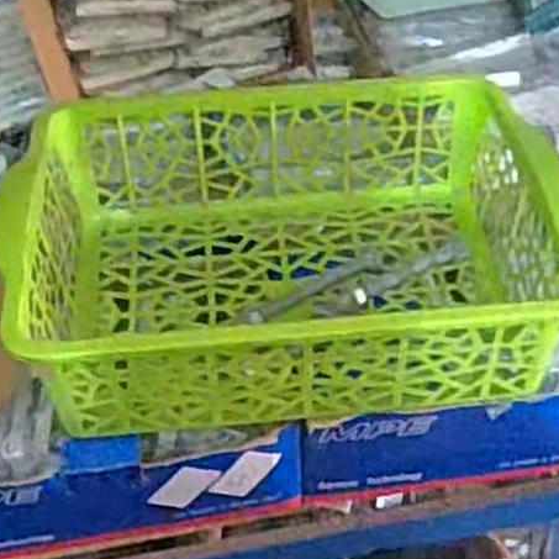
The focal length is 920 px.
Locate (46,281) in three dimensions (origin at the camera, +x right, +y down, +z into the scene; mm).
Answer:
(-127, 2, 506)

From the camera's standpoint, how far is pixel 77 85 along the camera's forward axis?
2.235ft

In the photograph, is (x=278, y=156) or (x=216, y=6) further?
(x=216, y=6)

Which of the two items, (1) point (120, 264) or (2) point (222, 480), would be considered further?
(1) point (120, 264)

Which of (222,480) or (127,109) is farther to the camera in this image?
(127,109)

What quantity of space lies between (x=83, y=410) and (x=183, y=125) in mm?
212

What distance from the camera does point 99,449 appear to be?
49.3 centimetres

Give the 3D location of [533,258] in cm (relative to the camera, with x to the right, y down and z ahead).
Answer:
(14.3, -1.2, 51.4)

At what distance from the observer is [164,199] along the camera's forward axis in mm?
626

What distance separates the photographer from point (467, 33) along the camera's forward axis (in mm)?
794

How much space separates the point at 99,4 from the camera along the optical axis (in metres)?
0.659

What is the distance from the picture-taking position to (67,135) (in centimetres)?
57.3

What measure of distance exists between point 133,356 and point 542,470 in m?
0.278

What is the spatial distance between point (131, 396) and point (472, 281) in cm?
22.9

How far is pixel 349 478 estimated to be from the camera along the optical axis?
543 millimetres

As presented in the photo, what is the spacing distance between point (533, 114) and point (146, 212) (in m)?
0.285

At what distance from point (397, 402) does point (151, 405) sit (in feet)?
0.429

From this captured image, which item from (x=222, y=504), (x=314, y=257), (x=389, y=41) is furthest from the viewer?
(x=389, y=41)

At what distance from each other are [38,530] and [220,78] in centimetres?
36.9

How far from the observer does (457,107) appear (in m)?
0.599

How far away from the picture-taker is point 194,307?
0.568 meters

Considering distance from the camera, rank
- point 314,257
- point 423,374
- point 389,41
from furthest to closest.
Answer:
point 389,41, point 314,257, point 423,374

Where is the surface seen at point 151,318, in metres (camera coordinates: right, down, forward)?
(-0.078, 0.024, 0.562)
